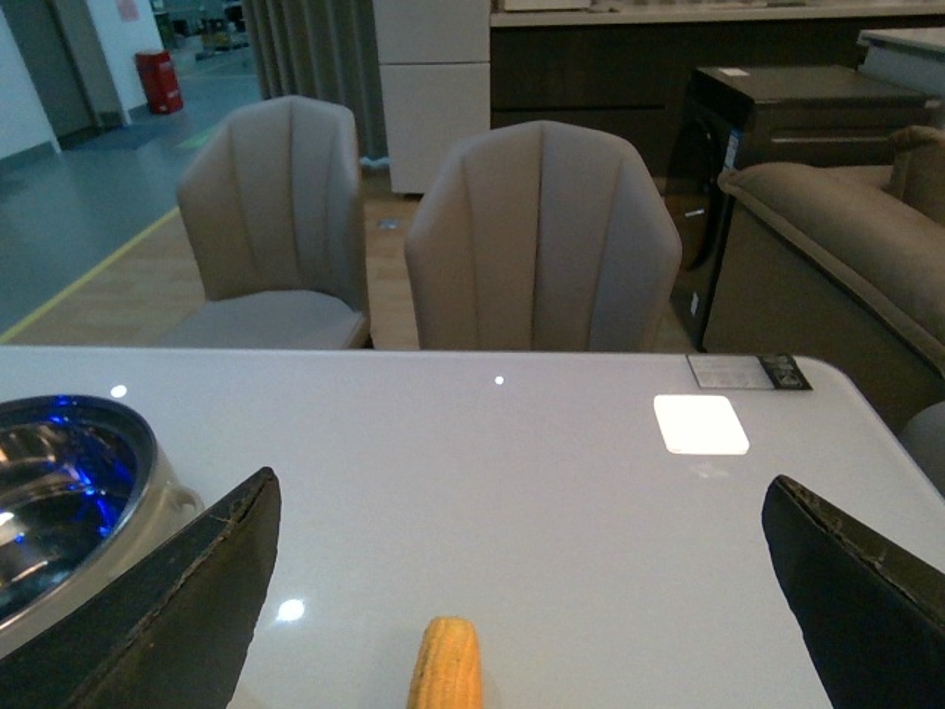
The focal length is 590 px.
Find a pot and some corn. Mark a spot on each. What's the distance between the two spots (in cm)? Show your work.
Pot: at (67, 489), depth ≈ 47.2 cm
Corn: at (446, 666), depth ≈ 37.2 cm
Gap across the image ≈ 32.5 cm
Depth gap = 47.2 − 37.2 = 10.0 cm
Total distance = √(gap across the image² + depth gap²) = √(32.5² + 10.0²) = 34.0 cm
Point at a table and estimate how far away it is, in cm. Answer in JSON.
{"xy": [517, 445], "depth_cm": 64.3}
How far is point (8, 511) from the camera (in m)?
0.458
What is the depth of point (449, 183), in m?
1.013
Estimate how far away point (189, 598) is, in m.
0.073
